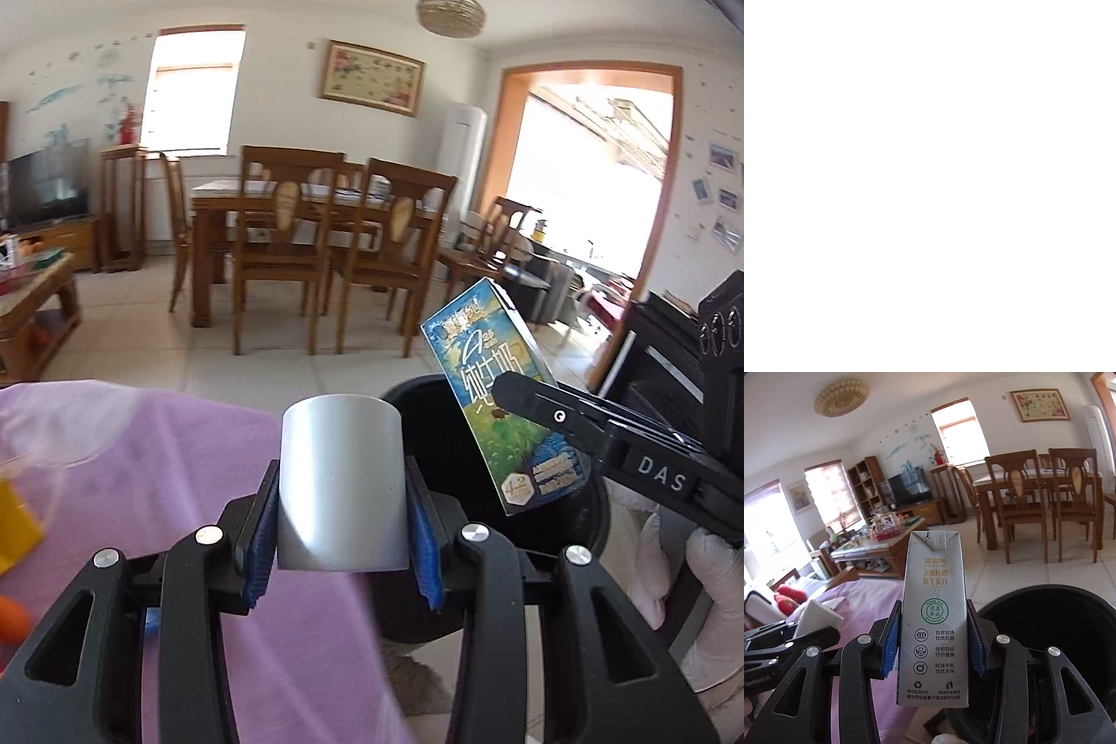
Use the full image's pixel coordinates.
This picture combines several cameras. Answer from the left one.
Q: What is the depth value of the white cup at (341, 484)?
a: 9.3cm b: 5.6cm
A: a
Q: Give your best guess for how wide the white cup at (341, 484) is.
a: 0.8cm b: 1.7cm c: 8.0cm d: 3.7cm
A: d
